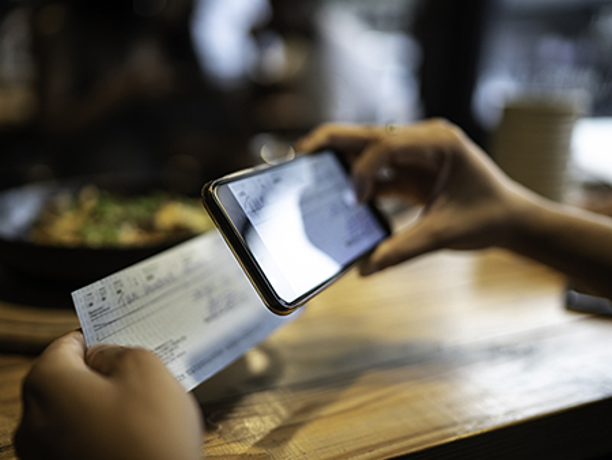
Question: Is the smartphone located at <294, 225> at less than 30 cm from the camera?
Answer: No.

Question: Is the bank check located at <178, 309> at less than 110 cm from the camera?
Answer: Yes.

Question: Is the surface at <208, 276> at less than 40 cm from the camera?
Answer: No.

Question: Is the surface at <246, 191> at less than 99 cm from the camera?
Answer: Yes.

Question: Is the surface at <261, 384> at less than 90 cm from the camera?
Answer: Yes.

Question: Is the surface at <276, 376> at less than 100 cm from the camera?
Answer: Yes.

